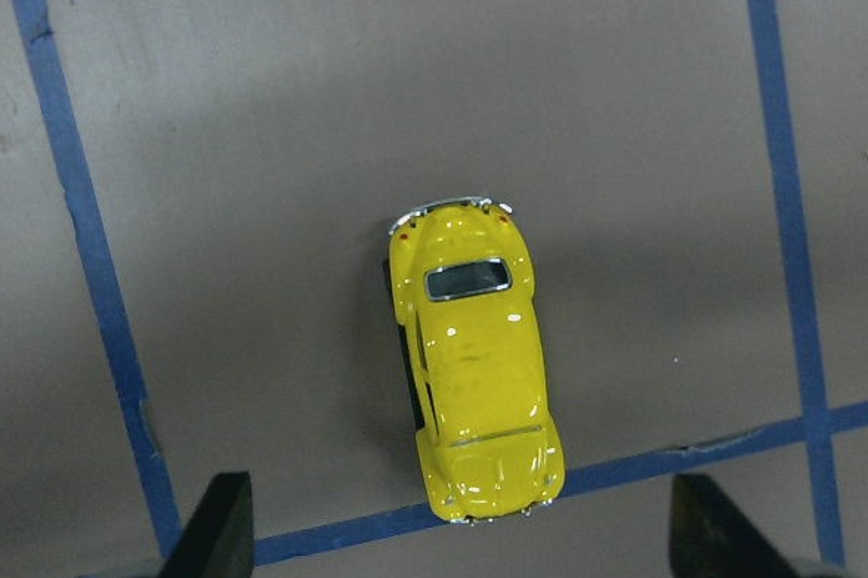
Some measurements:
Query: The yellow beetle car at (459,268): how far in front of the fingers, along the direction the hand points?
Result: 5.6 cm
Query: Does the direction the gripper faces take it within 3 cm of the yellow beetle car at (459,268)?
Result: no
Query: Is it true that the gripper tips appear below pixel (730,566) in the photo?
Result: no
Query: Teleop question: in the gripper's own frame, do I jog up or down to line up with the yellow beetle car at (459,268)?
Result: up
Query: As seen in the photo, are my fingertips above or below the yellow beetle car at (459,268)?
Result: below
